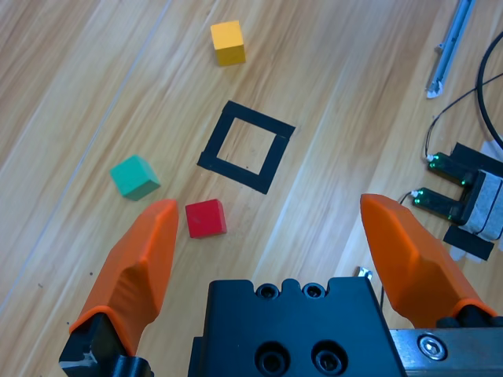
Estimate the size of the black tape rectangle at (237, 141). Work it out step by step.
Actual span ~ 10.1 cm
Edges: (213, 131), (280, 160)
Apparent span = sqrt((280 - 213)**2 + (160 - 131)**2) = 73 px
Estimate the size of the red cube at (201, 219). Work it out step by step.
Actual span ~ 4.5 cm
Edges: (187, 222), (224, 215)
Apparent span = sqrt((224 - 187)**2 + (222 - 215)**2) = 38 px
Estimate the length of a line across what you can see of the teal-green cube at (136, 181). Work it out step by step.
Actual span ~ 5.4 cm
Edges: (123, 160), (145, 196)
Apparent span = sqrt((145 - 123)**2 + (196 - 160)**2) = 42 px
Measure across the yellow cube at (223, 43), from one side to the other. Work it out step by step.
Actual span ~ 3.9 cm
Edges: (213, 46), (242, 40)
Apparent span = sqrt((242 - 213)**2 + (46 - 40)**2) = 30 px
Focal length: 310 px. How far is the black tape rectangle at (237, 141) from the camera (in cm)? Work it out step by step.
Distance = focal length * actual span / apparent span = 310 * 10.1 / 73 = 42.9 cm
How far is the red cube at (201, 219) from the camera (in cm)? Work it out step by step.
Distance = focal length * actual span / apparent span = 310 * 4.5 / 38 = 36.7 cm
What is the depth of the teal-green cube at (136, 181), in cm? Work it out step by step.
Distance = focal length * actual span / apparent span = 310 * 5.4 / 42 = 39.9 cm
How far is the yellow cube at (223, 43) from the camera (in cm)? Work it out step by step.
Distance = focal length * actual span / apparent span = 310 * 3.9 / 30 = 40.3 cm
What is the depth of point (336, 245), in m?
0.392
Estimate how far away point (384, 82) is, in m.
0.428
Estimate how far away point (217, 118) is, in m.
0.432
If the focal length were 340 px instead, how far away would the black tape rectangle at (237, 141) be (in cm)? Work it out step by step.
Distance = focal length * actual span / apparent span = 340 * 10.1 / 73 = 47.0 cm
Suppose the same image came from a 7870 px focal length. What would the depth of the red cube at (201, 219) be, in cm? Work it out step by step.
Distance = focal length * actual span / apparent span = 7870 * 4.5 / 38 = 932.0 cm
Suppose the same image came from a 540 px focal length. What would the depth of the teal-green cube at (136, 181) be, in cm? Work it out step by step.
Distance = focal length * actual span / apparent span = 540 * 5.4 / 42 = 69.4 cm
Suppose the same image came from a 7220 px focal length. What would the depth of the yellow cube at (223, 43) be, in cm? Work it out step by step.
Distance = focal length * actual span / apparent span = 7220 * 3.9 / 30 = 938.6 cm
